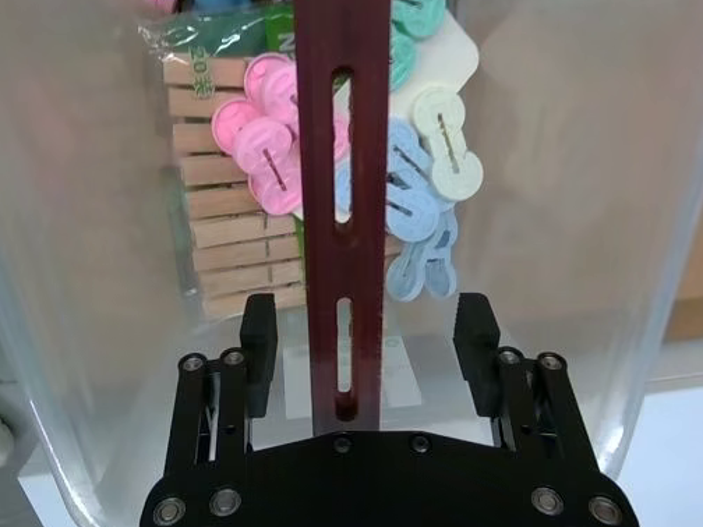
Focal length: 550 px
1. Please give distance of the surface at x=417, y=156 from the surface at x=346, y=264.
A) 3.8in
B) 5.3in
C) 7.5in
B) 5.3in
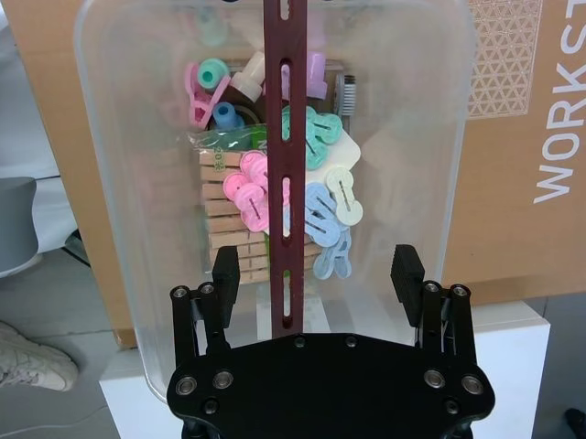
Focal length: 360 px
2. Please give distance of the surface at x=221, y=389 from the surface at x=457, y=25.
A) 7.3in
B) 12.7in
A) 7.3in
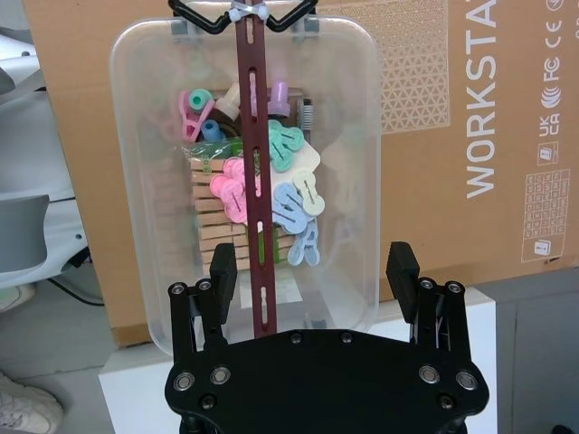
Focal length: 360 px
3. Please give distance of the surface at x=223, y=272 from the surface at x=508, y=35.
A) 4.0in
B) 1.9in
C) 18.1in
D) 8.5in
C) 18.1in
